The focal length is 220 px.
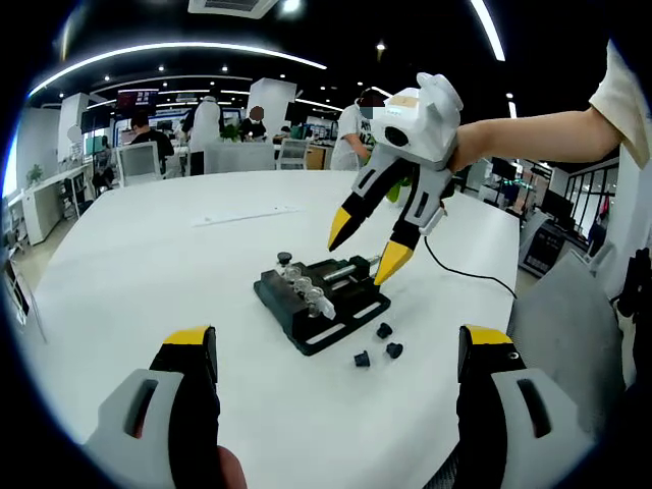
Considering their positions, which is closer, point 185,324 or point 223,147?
point 185,324

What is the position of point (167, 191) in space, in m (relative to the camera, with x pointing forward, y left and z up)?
(0.663, 0.668, 0.186)

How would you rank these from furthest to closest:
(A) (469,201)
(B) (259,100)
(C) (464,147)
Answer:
(B) (259,100) > (A) (469,201) > (C) (464,147)

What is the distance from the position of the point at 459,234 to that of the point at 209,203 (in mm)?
819

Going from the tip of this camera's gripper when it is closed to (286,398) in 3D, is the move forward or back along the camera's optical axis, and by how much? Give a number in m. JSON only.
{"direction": "forward", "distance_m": 0.038}

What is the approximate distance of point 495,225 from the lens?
0.871 metres

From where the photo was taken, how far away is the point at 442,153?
0.536ft

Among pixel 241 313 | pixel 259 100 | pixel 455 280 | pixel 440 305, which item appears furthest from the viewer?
pixel 259 100

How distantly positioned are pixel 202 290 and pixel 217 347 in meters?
0.105

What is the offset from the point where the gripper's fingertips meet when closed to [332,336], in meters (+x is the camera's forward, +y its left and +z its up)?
(0.114, 0.005, -0.056)

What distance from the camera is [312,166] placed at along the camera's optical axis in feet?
13.114

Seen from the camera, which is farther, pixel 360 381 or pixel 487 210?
pixel 487 210

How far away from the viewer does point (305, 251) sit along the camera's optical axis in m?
0.410

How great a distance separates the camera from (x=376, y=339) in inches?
9.31

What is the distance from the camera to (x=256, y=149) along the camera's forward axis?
4.273ft

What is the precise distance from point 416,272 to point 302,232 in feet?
0.862

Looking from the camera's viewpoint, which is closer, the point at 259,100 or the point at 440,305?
the point at 440,305

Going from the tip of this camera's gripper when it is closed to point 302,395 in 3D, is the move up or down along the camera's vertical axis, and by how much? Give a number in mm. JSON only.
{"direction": "down", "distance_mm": 89}

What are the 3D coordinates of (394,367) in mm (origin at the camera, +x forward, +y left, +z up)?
(200, -67, -144)

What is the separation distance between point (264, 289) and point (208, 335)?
176 mm

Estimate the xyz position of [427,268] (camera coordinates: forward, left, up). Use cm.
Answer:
(41.3, -19.3, -6.4)

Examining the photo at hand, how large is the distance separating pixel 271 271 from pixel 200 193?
0.604m

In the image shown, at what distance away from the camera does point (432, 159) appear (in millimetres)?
170

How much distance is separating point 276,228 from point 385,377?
391mm

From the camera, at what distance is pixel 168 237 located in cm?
36.7

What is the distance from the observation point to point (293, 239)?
1.475 feet

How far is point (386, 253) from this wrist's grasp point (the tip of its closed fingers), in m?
0.111
